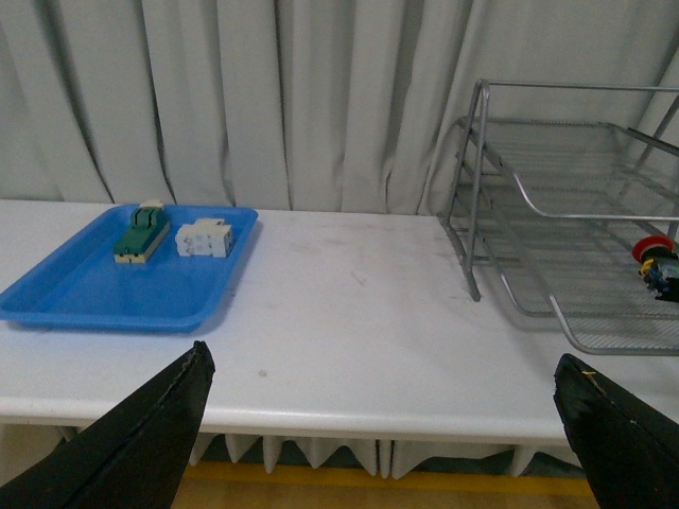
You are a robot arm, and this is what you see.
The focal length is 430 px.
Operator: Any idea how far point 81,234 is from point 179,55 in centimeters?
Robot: 31.6 cm
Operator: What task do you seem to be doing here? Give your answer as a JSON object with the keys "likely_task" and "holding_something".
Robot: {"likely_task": "sorting or moving small parts between a tray and a wire rack", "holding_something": false}
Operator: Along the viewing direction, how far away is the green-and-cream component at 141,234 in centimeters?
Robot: 66.4 cm
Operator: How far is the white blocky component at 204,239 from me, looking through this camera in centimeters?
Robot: 65.3 cm
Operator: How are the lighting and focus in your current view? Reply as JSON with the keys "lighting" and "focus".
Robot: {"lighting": "bright and fairly even", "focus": "mostly sharp"}
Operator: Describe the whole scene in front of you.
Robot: A white table stands in front of a pale curtain, with a blue tray on the left holding a green-and-cream part and a white blocky part. On the right is a grey metal wire rack with a red, black and yellow part on its lower shelf. Two dark gripper fingers reach in from the bottom corners, and a wood-coloured floor shows below the table.
